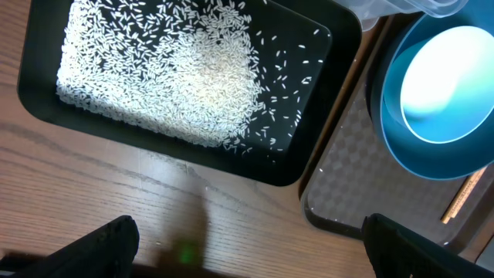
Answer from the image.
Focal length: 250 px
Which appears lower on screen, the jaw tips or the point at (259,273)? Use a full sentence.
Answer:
In the camera image, the point at (259,273) appears lower than the jaw tips.
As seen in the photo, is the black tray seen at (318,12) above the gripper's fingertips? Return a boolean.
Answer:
True.
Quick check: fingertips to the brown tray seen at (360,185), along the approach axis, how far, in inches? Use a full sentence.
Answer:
Only counting the approach direction, the brown tray seen at (360,185) is forward of the fingertip plane by 8.0 inches.
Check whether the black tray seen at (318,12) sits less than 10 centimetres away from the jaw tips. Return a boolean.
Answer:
false
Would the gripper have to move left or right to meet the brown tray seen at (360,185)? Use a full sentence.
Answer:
The brown tray seen at (360,185) is positioned to the gripper's right.
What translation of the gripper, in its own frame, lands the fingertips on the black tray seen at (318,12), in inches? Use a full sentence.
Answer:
Measured from the fingertips in the gripper frame, the black tray seen at (318,12) lies 2.8 inches to the right, 3.0 inches up and 8.3 inches forward.
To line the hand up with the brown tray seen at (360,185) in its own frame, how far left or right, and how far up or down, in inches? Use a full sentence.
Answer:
The alignment correction needed for the brown tray seen at (360,185) in the gripper's own frame is 5.9 inches to the right and 5.2 inches down.
